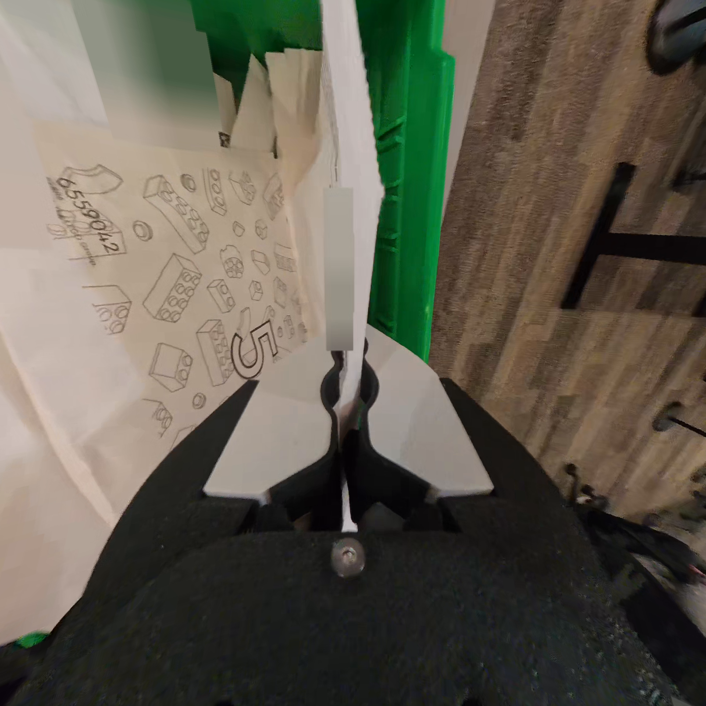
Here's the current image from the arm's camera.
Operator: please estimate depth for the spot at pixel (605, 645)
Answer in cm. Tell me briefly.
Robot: 4.2 centimeters, roughly.
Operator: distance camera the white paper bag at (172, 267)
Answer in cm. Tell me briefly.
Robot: The white paper bag at (172, 267) sits about 11.5 centimeters away.
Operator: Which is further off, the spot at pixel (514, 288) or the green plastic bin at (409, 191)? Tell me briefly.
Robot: The spot at pixel (514, 288), it's more distant.
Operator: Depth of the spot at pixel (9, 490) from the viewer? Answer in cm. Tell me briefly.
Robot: Its depth is about 9.5 centimeters.
